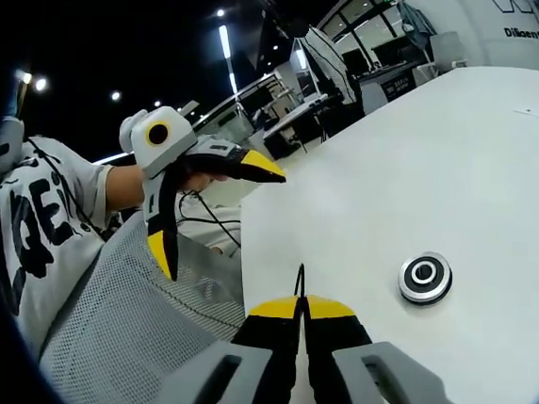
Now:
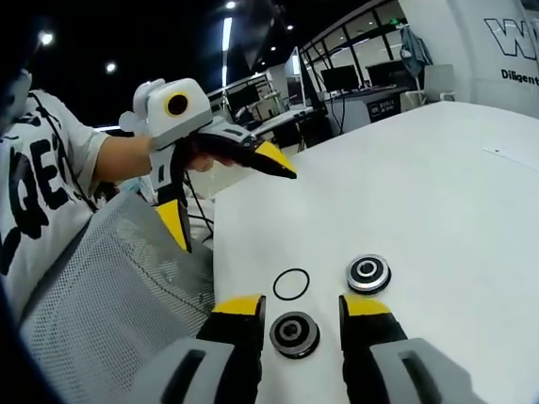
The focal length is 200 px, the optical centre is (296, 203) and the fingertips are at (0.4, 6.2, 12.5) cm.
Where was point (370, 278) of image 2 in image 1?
[429, 285]
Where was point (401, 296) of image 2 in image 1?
[465, 302]
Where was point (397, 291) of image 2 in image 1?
[459, 296]
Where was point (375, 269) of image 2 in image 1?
[434, 273]
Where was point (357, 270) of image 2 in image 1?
[412, 276]
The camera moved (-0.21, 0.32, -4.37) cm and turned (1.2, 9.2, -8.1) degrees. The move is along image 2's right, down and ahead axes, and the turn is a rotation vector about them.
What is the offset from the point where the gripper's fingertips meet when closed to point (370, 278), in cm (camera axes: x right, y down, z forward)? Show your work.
Match in image 1: (429, 285)
Lens distortion: too large to triangulate
Estimated depth ≈ 16.3 cm
Right of the camera ≈ 6.7 cm
Down from the camera ≈ 6.8 cm
From the fingertips = (right, down, depth) - fingertips = (6.7, 6.8, 16.3) - (0.4, 6.2, 12.5) = (6.3, 0.6, 3.8) cm
Between the fingers? no
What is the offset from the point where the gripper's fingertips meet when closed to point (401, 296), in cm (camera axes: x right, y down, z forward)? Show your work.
Match in image 1: (465, 302)
Lens distortion: too large to triangulate
Estimated depth ≈ 15.0 cm
Right of the camera ≈ 9.6 cm
Down from the camera ≈ 8.5 cm
From the fingertips = (right, down, depth) - fingertips = (9.6, 8.5, 15.0) - (0.4, 6.2, 12.5) = (9.2, 2.3, 2.5) cm
Between the fingers? no
